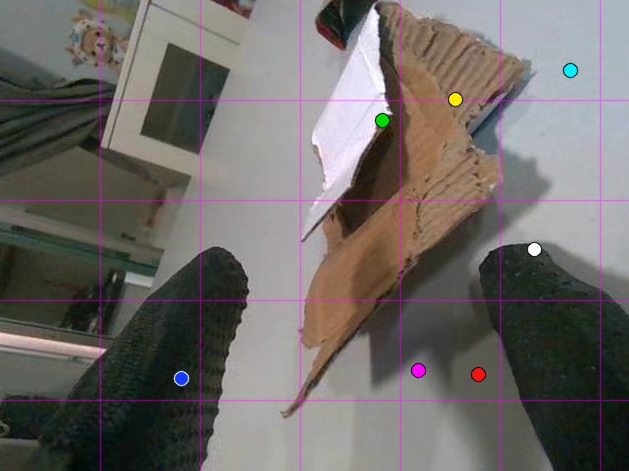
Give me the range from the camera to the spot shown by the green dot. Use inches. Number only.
5.6
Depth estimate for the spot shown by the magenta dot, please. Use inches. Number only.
4.5
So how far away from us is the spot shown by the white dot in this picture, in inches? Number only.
3.5
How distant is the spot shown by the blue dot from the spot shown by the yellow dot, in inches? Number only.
4.1
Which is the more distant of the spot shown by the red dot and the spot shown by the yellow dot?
spot shown by the yellow dot
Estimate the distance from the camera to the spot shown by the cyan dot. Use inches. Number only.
3.9
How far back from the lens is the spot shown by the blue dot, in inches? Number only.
2.7
